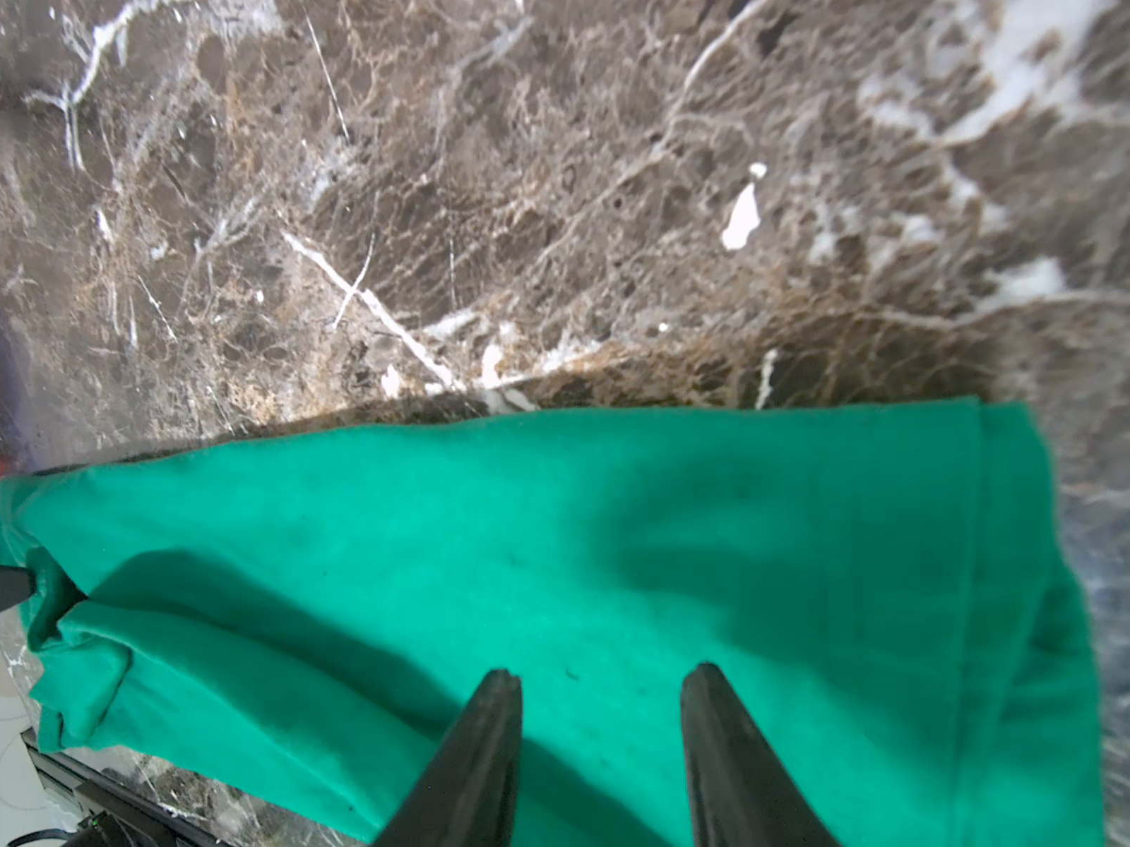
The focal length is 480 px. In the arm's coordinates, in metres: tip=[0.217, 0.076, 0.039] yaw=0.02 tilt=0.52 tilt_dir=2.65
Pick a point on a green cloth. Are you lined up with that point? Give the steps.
Green cloth: at (313, 580)
Spot straight below the gripper: (646, 624)
Gap right in the picture ~ -0.136 m
Gap up in the picture ~ -0.026 m, after correcting for the viewing angle (in raw pixels, the point is above the landing spot)
Picture right, in the arm's axes = (cos(yaw), sin(yaw)) = (cos(0.02), sin(0.02)) = (1.000, 0.020)
Picture up, in the arm's axes = (-sin(yaw), cos(yaw)) = (-0.020, 1.000)
Move = gap right * picture right + gap up * picture up = -0.136 * (1.000, 0.020) + (-0.026) * (-0.020, 1.000) = (-0.135, -0.029) m
Target = tip + move = (0.217, 0.076) + (-0.135, -0.029) = (0.082, 0.047) m
Distance to move = sqrt((-0.135)**2 + (-0.029)**2) = 0.138 m
Lined up (within 0.02 m)? 0.138 >= 0.02, so no
